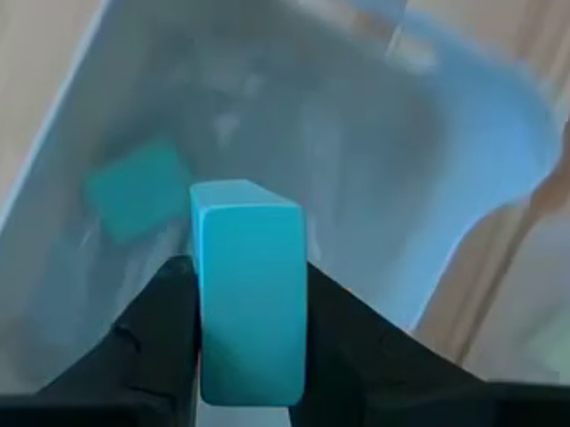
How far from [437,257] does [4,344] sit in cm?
17.7

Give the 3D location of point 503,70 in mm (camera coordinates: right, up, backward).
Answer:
(61, 41, -170)

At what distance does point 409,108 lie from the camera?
0.253 meters

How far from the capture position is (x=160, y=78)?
226mm

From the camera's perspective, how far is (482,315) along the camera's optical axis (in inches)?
10.87

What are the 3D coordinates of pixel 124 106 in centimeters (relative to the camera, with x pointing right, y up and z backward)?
(-6.7, 4.4, -22.5)

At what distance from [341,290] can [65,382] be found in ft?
0.156

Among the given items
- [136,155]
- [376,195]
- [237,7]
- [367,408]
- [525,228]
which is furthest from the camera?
[525,228]

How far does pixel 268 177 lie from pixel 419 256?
67 mm

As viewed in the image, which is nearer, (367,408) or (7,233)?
(367,408)

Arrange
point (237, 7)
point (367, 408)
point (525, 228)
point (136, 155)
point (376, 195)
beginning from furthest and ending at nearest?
point (525, 228)
point (376, 195)
point (237, 7)
point (136, 155)
point (367, 408)

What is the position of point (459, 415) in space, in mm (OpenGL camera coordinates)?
(14, -16, -49)

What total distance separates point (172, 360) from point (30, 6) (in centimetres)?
20.0

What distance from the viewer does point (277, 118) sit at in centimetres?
23.9

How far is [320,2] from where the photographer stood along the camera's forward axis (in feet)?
0.783

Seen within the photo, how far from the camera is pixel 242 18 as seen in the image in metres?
0.231

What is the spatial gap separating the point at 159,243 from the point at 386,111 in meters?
0.112

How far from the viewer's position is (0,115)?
21.6cm

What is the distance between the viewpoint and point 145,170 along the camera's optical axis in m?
0.212

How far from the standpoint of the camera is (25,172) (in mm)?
221

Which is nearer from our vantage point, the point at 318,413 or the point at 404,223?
the point at 318,413

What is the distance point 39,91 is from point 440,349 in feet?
0.694
